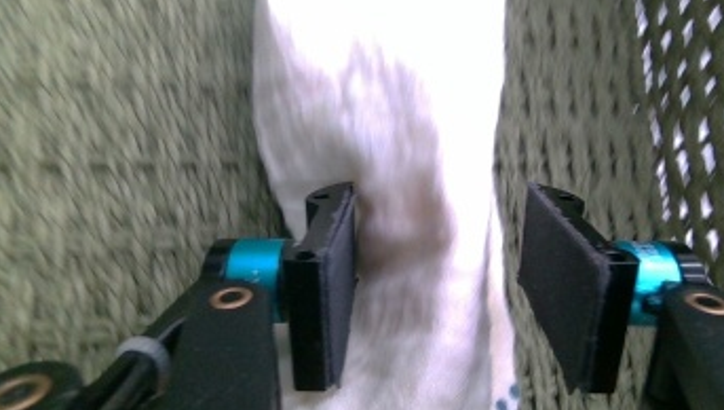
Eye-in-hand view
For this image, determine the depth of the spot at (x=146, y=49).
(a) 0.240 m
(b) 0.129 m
(b) 0.129 m

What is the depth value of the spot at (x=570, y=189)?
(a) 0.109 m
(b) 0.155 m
(b) 0.155 m

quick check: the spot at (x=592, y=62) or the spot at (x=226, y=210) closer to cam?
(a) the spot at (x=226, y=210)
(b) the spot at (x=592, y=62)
(a) the spot at (x=226, y=210)

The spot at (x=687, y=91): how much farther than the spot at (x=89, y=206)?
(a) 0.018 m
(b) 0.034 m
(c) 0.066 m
(b) 0.034 m

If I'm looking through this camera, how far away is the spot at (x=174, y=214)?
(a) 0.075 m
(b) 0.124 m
(b) 0.124 m

